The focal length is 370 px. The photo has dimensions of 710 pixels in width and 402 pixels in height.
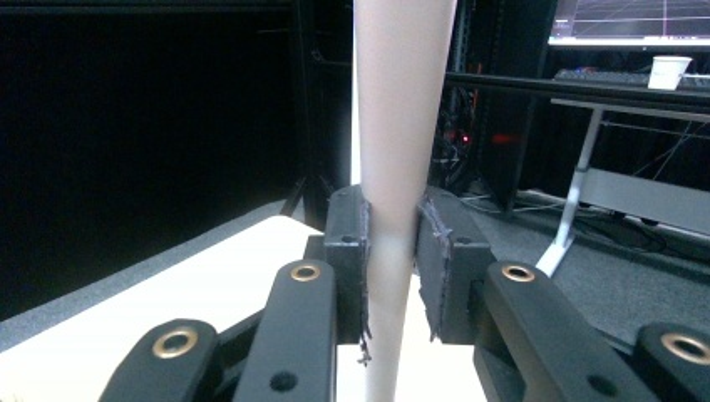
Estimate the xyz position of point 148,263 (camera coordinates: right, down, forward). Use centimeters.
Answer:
(-82.0, 25.2, 144.0)

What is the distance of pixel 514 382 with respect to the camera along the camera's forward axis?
6.4 centimetres

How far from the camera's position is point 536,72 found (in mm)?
1263

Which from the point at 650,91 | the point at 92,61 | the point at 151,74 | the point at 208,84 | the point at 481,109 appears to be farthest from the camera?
the point at 481,109

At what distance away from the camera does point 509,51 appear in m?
1.494

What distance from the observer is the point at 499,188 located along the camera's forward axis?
5.606ft

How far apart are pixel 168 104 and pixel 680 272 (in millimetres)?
1957

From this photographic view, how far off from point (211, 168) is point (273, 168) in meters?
0.298

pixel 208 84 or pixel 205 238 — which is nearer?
pixel 208 84

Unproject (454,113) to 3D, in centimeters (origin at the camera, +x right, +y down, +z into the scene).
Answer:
(51.3, -44.8, 186.2)

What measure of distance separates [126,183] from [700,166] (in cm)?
205.1

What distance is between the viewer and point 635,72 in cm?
110.0

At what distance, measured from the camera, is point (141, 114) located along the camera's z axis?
1.185 metres

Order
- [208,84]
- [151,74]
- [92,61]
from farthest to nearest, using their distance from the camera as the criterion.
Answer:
[208,84] > [151,74] > [92,61]

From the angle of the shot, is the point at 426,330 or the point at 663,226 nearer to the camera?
the point at 426,330

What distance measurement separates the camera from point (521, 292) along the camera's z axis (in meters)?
0.064

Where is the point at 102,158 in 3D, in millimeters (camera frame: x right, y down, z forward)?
(-800, -135, 1150)

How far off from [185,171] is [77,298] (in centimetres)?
58.1

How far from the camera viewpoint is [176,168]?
1.333m

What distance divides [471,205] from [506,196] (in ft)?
0.791

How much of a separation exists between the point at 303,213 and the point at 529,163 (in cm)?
116.9

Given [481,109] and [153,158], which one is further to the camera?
[481,109]

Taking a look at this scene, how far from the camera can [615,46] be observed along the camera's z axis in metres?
1.129
